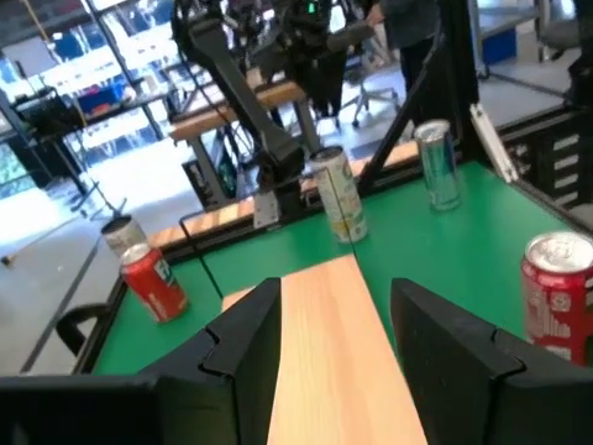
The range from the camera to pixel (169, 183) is 3974 mm.
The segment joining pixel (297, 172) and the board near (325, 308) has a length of 344 mm.
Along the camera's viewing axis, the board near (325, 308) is 495 mm out.
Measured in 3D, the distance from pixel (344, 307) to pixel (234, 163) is 2868 mm.
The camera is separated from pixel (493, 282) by 503 mm.
